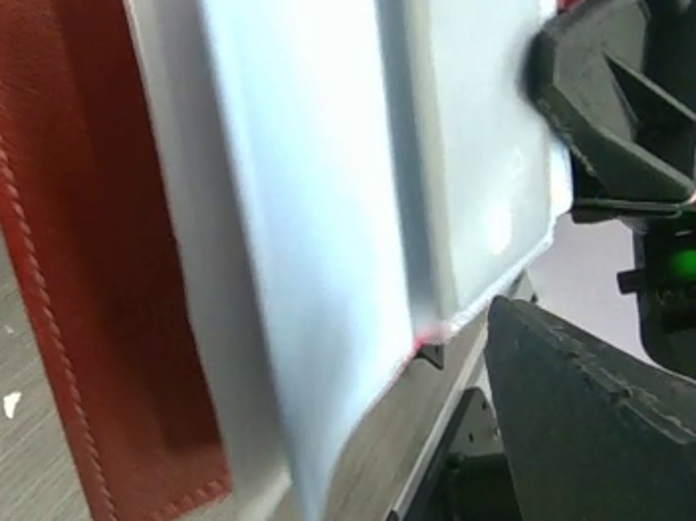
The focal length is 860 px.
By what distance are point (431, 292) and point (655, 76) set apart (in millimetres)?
122

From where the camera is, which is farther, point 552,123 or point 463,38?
point 552,123

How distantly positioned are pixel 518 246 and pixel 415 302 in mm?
39

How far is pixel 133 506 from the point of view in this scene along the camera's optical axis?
0.14 m

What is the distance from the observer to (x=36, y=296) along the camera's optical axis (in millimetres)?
117

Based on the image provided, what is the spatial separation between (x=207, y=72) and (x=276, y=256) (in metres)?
0.03

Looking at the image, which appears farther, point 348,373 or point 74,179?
point 348,373

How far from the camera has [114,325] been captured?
123mm

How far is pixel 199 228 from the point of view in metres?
0.11

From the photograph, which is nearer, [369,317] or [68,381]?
[68,381]

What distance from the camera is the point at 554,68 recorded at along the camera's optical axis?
195 mm

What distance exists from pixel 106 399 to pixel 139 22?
5.7 cm

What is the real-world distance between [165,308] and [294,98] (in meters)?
0.04

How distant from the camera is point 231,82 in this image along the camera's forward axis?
4.35 inches

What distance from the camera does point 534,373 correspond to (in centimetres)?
12.9

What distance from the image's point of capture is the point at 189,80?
10.7 cm

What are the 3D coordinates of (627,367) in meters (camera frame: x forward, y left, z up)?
(0.110, -0.034, -0.013)

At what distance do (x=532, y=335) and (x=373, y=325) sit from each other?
3.7 centimetres

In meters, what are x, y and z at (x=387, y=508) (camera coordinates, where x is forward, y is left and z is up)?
(0.506, -0.021, -0.141)

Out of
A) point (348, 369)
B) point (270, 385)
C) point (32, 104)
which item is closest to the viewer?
point (32, 104)

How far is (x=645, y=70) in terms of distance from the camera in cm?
25.7

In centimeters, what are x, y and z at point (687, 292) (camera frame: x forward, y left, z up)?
(35.9, -13.3, -1.2)

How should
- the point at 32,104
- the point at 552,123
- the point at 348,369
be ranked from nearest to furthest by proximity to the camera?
the point at 32,104 < the point at 348,369 < the point at 552,123
